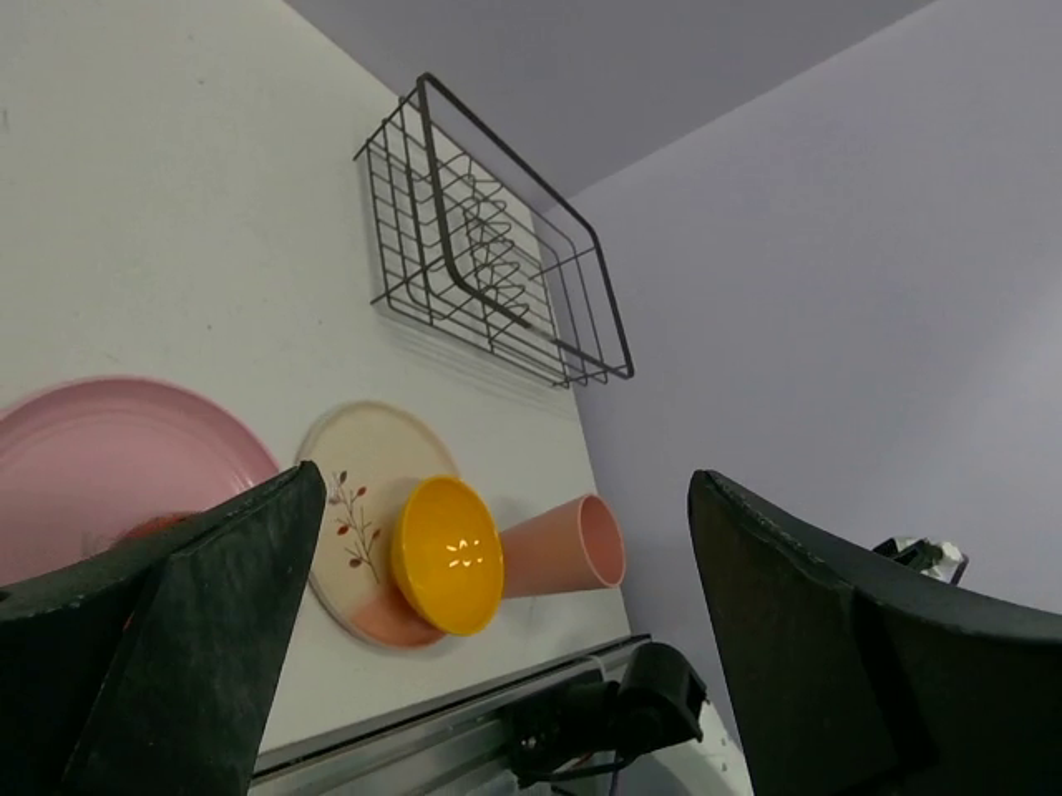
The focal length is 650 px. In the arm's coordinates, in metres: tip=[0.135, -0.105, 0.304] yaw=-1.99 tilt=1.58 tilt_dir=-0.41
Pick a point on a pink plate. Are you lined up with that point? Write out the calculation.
Pink plate: pixel (102, 455)
Spot straight below the gripper: left of the image
Offset right in the image ≈ 0.015 m
Offset up in the image ≈ 0.126 m
Image right, in the arm's axes = (cos(yaw), sin(yaw)) = (cos(-1.99), sin(-1.99)) = (-0.407, -0.913)
Image up, in the arm's axes = (-sin(yaw), cos(yaw)) = (0.913, -0.407)
Move = offset right · image right + offset up · image up = 0.015 · (-0.407, -0.913) + 0.126 · (0.913, -0.407) = (0.109, -0.065) m
Target = tip + move = (0.135, -0.105) + (0.109, -0.065) = (0.244, -0.170) m
Distance to move = √(0.109² + (-0.065)²) = 0.127 m
Lined up (within 0.02 m)? 0.127 ≥ 0.02, so no
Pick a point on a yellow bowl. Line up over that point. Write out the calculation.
Yellow bowl: pixel (448, 564)
Spot straight below the gripper: left of the image
Offset right in the image ≈ 0.284 m
Offset up in the image ≈ 0.164 m
Image right, in the arm's axes = (cos(yaw), sin(yaw)) = (cos(-1.99), sin(-1.99)) = (-0.407, -0.913)
Image up, in the arm's axes = (-sin(yaw), cos(yaw)) = (0.913, -0.407)
Move = offset right · image right + offset up · image up = 0.284 · (-0.407, -0.913) + 0.164 · (0.913, -0.407) = (0.034, -0.326) m
Target = tip + move = (0.135, -0.105) + (0.034, -0.326) = (0.169, -0.431) m
Distance to move = √(0.034² + (-0.326)²) = 0.328 m
Lined up to begin with (within 0.02 m)? 0.328 ≥ 0.02, so no
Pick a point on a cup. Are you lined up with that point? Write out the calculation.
Cup: pixel (561, 551)
Spot straight below the gripper: left of the image
Offset right in the image ≈ 0.346 m
Offset up in the image ≈ 0.184 m
Image right, in the arm's axes = (cos(yaw), sin(yaw)) = (cos(-1.99), sin(-1.99)) = (-0.407, -0.913)
Image up, in the arm's axes = (-sin(yaw), cos(yaw)) = (0.913, -0.407)
Move = offset right · image right + offset up · image up = 0.346 · (-0.407, -0.913) + 0.184 · (0.913, -0.407) = (0.027, -0.391) m
Target = tip + move = (0.135, -0.105) + (0.027, -0.391) = (0.162, -0.496) m
Distance to move = √(0.027² + (-0.391)²) = 0.392 m
Lined up (within 0.02 m)? 0.392 ≥ 0.02, so no
